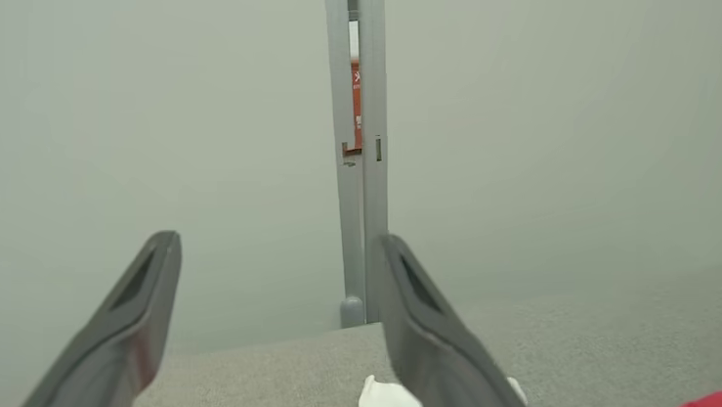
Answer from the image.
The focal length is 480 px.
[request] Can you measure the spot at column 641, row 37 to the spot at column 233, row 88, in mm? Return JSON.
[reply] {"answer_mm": 643}
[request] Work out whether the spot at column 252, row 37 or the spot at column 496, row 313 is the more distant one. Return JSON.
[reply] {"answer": "spot at column 252, row 37"}
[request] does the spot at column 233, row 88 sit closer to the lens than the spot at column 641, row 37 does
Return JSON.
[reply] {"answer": true}
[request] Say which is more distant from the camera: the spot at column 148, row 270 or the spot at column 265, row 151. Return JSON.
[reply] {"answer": "spot at column 265, row 151"}
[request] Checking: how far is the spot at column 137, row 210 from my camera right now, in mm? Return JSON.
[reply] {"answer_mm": 664}
